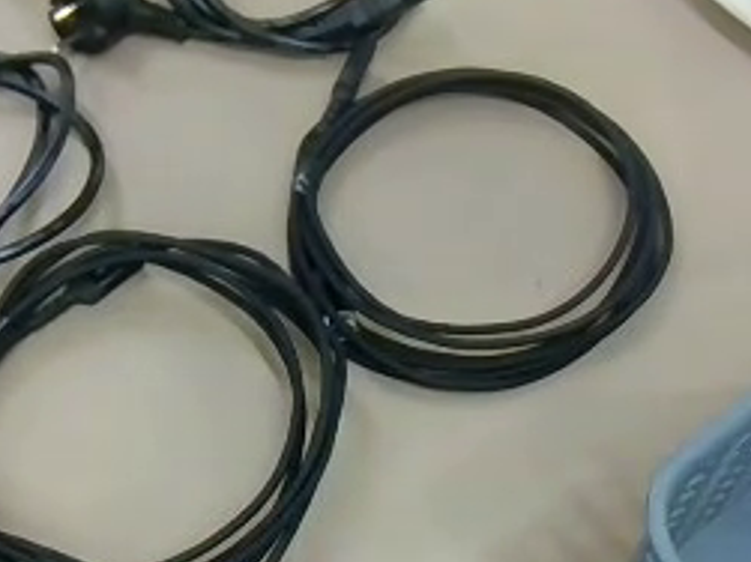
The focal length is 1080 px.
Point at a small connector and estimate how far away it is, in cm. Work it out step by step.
Position in the image: (100, 10)
Edges: (52, 14), (181, 14)
Size in the image = 181 - 52 = 129 px
Actual size ≈ 6.4 cm
Distance from the camera = focal length · actual size / size in the image = 1080 · 6.4 / 129 = 53.6 cm
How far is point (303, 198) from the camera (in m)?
0.46
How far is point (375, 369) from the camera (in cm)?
43.7
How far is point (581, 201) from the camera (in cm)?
46.3
